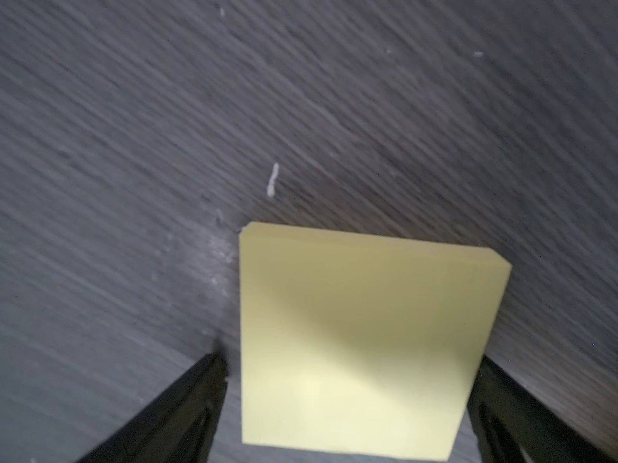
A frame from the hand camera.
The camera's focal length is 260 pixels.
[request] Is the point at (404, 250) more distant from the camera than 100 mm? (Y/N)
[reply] N
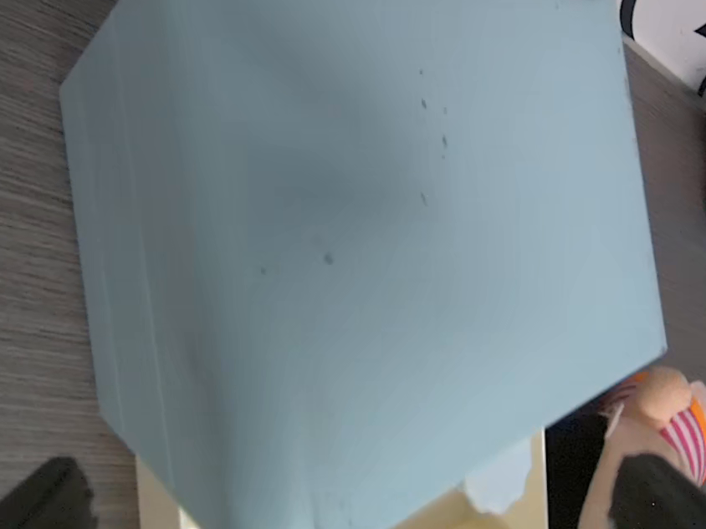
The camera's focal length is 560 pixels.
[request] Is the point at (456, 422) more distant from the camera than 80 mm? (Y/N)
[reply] Y
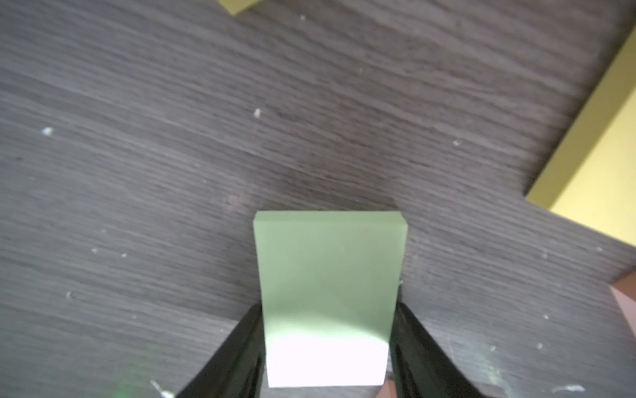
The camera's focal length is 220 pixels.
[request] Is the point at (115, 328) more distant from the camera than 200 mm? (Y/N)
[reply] N
